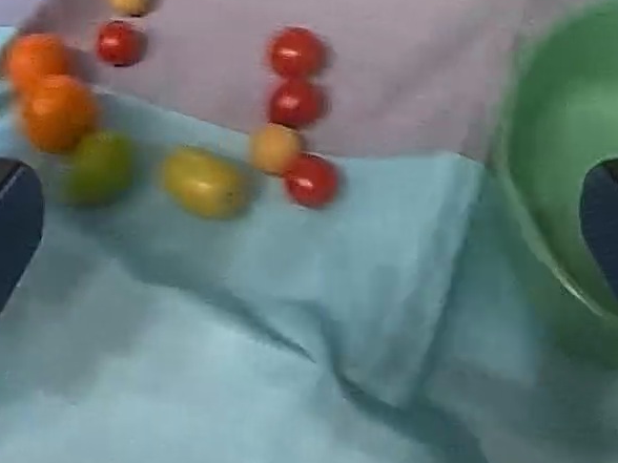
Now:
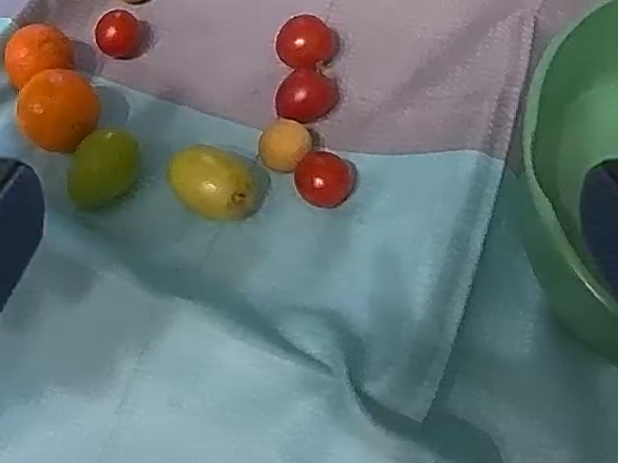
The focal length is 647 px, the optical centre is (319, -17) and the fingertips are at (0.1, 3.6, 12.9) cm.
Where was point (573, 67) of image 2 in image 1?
[551, 76]
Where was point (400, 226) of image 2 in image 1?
[383, 225]
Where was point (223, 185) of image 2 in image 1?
[215, 185]
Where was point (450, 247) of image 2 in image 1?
[430, 244]
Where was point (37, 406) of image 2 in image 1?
[33, 397]
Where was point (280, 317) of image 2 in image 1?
[266, 308]
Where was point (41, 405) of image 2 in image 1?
[37, 395]
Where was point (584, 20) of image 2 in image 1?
[563, 32]
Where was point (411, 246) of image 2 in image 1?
[392, 243]
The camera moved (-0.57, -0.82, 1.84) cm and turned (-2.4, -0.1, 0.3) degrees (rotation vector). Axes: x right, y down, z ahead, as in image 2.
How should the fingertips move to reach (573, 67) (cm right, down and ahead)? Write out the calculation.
Match in image 1: (551, 76)
Lens distortion: too large to triangulate
Depth: about 30.0 cm
Right of the camera: about 12.5 cm
Down from the camera: about 4.1 cm
Offset = (right, down, depth) - fingertips = (12.5, 4.1, 30.0) - (0.1, 3.6, 12.9) = (12.4, 0.5, 17.1) cm
Would the fingertips close on that exact spot? no
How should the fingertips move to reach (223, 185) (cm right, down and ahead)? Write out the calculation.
Match in image 1: (215, 185)
Lens distortion: small
With the camera's turn undone = (215, 185) rotated by (2.4, 0.1, -0.3) degrees = (218, 156)
Shift in y = 156 - 185 = -29 px
Pixels from centre = 156 - (-17) = 173 px
Depth = (focal length * move down - pixels from centre * move ahead) / shift = (647 * (-0.82) - 173 * 1.84) / (-29) = (-530.54 - 318.32) / (-29) = -848.86 / (-29) = 29.3 cm
Right of the camera: about -4.6 cm
Down from the camera: about 9.6 cm
Offset = (right, down, depth) - fingertips = (-4.6, 9.6, 29.3) - (0.1, 3.6, 12.9) = (-4.7, 6.0, 16.4) cm
Would the fingertips close on that exact spot? no
